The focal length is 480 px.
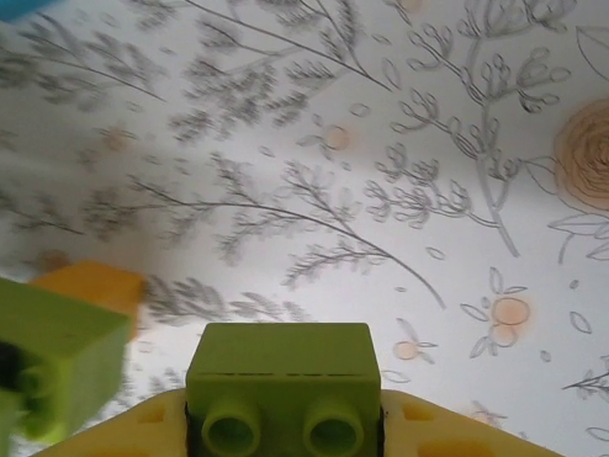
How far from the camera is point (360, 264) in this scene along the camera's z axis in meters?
0.194

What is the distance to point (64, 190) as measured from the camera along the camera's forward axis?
0.703 feet

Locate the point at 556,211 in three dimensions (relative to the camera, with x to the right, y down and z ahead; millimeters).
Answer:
(91, -6, 177)

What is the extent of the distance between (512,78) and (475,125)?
0.020m

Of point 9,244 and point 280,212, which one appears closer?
point 280,212

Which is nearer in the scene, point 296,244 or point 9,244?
point 296,244

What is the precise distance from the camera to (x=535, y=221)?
0.179 metres

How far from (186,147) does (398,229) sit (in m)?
0.093

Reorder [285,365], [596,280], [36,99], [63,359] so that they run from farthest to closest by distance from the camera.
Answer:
[36,99], [596,280], [63,359], [285,365]

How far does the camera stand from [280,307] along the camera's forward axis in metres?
0.204

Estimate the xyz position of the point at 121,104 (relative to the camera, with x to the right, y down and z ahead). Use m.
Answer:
(-0.078, -0.053, 0.202)

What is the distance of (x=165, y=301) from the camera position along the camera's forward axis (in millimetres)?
214

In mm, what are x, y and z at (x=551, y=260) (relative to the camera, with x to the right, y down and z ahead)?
(90, 12, 180)

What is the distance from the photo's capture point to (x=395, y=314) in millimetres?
195

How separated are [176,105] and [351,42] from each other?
75 mm

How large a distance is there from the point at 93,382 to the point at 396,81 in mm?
150

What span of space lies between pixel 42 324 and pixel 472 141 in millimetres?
163

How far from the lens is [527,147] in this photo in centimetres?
17.5

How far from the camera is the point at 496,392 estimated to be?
19.2 cm

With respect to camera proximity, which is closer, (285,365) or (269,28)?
(285,365)

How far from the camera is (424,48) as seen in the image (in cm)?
17.6

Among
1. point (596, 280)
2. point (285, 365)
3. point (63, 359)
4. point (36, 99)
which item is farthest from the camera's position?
point (36, 99)

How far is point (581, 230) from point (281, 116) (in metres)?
0.118
